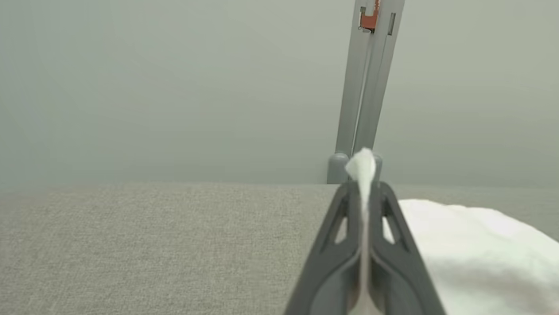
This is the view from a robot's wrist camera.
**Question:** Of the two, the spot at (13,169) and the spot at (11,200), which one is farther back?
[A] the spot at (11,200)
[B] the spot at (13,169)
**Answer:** B

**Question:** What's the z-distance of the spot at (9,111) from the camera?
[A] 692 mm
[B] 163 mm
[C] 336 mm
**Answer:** A

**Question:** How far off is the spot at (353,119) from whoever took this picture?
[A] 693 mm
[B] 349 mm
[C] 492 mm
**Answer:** A

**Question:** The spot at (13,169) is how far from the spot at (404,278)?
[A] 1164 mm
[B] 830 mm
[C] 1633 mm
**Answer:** B

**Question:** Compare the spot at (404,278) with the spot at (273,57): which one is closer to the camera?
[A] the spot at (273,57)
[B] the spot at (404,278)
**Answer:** B

